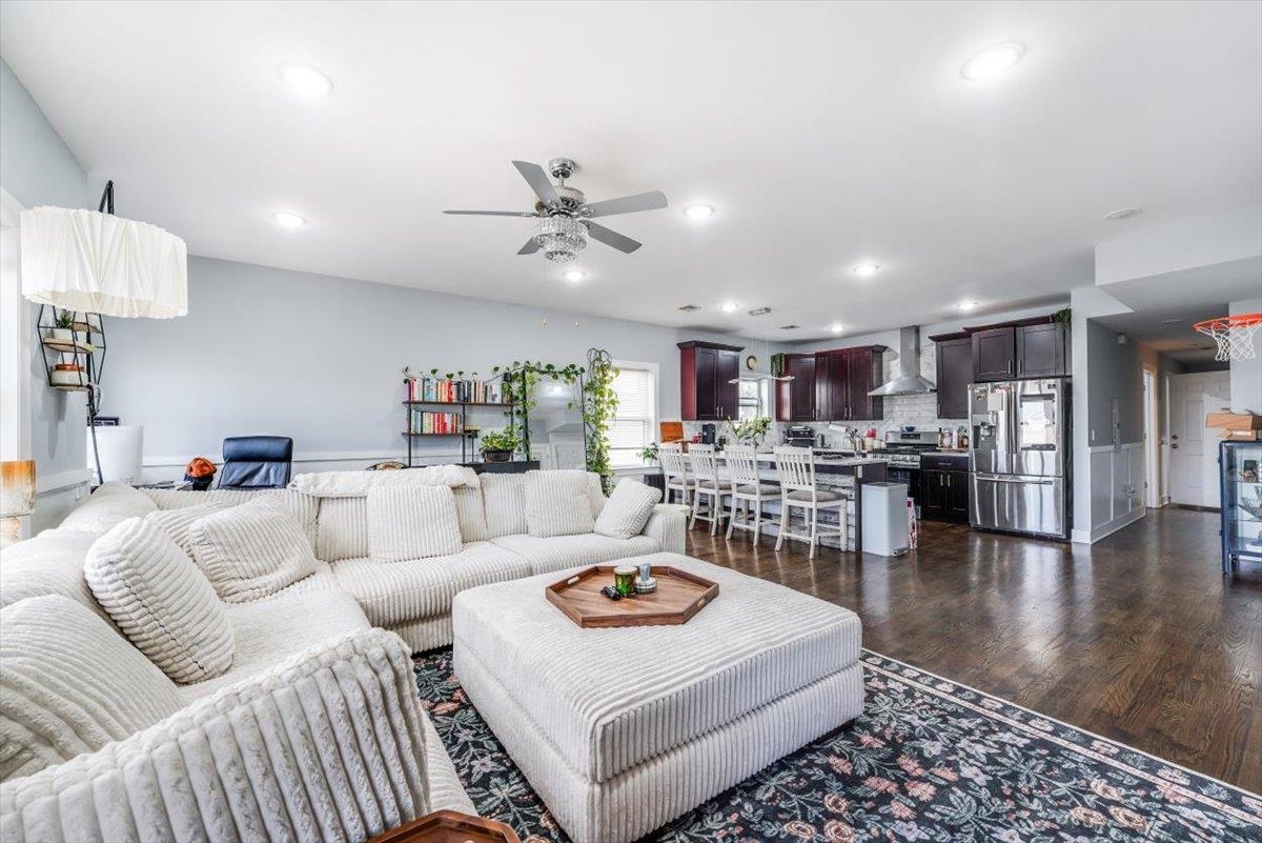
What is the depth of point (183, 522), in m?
2.267
